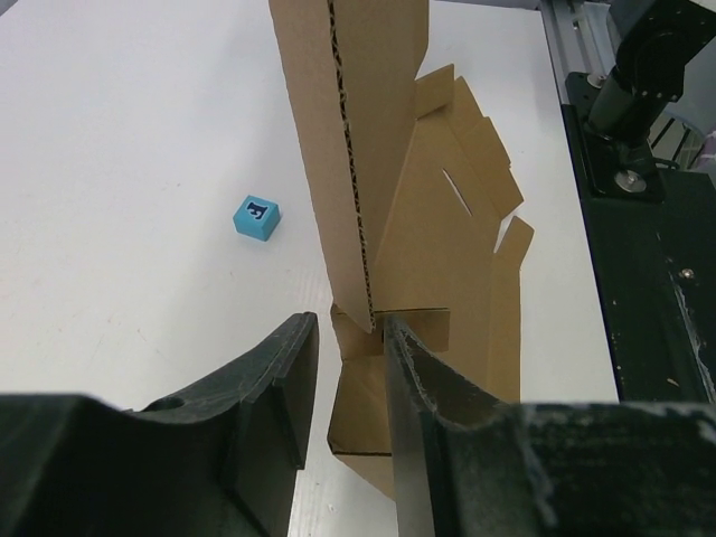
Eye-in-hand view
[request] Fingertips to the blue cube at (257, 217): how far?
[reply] Roughly 242 mm.
